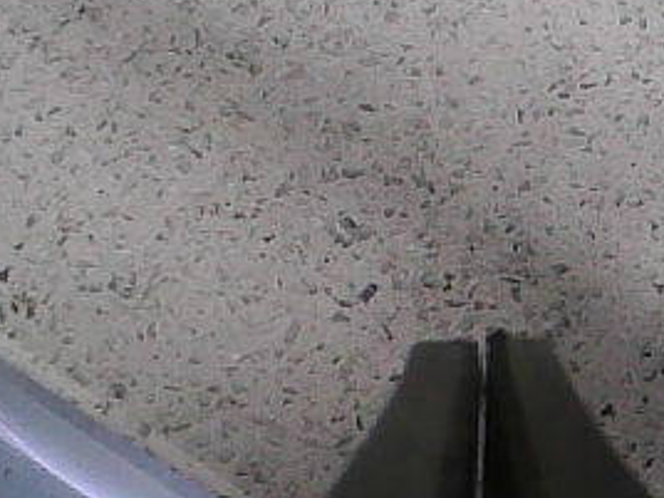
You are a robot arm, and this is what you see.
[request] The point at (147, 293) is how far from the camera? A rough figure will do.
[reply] 23 centimeters
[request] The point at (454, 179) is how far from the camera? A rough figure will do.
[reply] 23 centimeters
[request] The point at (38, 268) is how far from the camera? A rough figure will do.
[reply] 23 centimeters
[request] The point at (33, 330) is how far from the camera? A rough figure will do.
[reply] 22 centimeters
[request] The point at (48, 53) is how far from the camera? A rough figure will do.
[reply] 25 centimeters
